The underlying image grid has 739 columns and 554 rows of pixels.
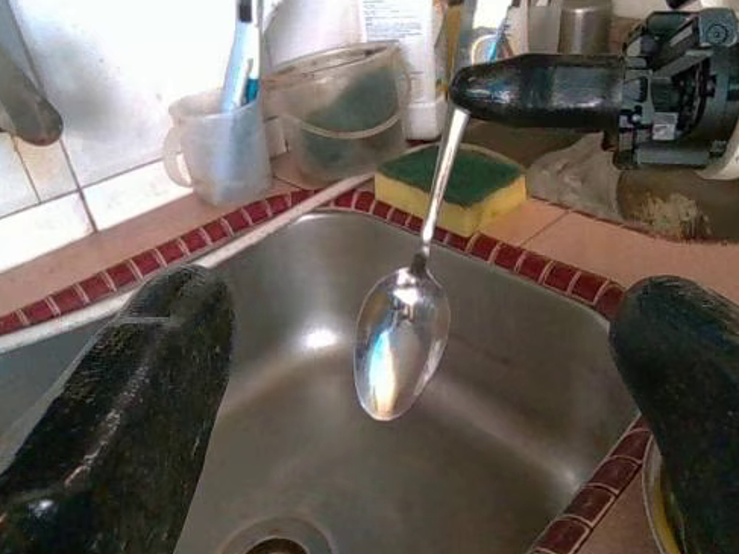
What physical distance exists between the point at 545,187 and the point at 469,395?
0.277 m

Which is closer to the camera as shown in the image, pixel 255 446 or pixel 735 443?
pixel 735 443

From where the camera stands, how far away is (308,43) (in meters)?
0.564

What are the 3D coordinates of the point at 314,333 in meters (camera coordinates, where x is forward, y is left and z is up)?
(0.553, 0.049, -0.049)

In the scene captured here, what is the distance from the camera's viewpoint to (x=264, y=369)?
1.769 feet

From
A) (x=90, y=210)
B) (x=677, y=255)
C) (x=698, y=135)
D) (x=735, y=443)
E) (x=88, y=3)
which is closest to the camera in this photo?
(x=735, y=443)

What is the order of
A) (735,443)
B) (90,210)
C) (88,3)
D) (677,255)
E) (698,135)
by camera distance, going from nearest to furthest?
1. (735,443)
2. (698,135)
3. (677,255)
4. (88,3)
5. (90,210)

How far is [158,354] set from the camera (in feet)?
0.241

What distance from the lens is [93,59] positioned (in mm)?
441

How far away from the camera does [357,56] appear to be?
538 mm

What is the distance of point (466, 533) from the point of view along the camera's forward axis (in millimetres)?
420

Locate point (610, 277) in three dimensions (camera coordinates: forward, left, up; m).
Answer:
(0.373, -0.149, 0.001)

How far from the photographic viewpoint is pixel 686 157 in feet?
0.788

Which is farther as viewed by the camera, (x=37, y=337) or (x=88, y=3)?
(x=88, y=3)

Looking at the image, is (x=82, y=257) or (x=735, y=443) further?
(x=82, y=257)

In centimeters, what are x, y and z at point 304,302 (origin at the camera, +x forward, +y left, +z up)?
(53.7, 5.7, -2.1)

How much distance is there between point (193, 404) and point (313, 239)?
0.428 m

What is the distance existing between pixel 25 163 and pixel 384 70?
0.908 feet

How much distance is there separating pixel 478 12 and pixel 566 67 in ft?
0.156

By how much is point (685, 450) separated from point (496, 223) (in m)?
0.365

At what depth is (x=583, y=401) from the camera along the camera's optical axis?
398 millimetres

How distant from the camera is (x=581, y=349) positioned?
0.381 m

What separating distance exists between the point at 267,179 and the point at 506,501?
1.019 ft
